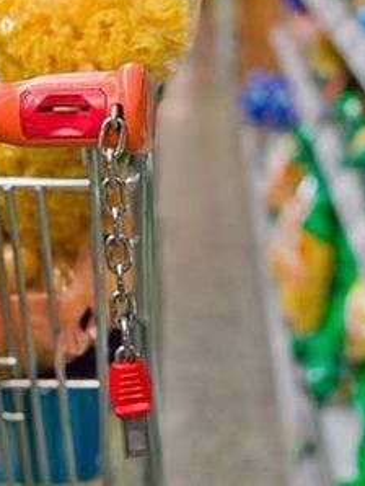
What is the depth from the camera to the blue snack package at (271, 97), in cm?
328.7
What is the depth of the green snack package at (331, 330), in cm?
213.5
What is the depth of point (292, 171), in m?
2.881
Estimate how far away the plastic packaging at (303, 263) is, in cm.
225.0
